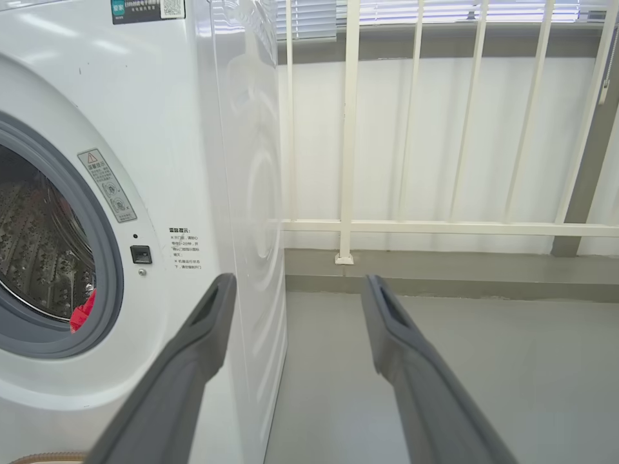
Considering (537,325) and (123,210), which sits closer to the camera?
(123,210)

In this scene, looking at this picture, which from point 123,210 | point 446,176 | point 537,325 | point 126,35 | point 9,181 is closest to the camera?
point 126,35

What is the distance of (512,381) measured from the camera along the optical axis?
75.0 cm

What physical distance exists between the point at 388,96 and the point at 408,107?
7.6 centimetres

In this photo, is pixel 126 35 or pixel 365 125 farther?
pixel 365 125

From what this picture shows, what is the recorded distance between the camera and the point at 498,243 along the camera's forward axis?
1242mm

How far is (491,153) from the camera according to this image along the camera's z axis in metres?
1.12

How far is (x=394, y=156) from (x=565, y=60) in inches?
22.87

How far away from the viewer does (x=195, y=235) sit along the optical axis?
1.028ft

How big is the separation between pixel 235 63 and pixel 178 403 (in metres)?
0.36

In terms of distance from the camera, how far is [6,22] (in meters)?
0.25

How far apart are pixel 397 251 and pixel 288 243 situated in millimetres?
435

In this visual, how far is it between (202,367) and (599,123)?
1.40m

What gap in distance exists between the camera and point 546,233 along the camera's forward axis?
113.8cm

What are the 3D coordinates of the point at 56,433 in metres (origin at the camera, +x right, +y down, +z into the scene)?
(-0.384, 0.308, 0.438)

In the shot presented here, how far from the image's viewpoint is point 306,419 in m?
0.66

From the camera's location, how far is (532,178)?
1.14 meters

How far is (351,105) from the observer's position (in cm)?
99.8

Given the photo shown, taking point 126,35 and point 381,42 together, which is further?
point 381,42

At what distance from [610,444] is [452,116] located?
92.6 cm

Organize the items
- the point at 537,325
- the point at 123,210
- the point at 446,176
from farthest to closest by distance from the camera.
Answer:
the point at 446,176, the point at 537,325, the point at 123,210

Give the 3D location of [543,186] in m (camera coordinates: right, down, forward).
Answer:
(0.820, -0.160, 1.148)

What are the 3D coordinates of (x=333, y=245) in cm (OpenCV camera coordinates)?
(9.0, 5.1, 124.3)
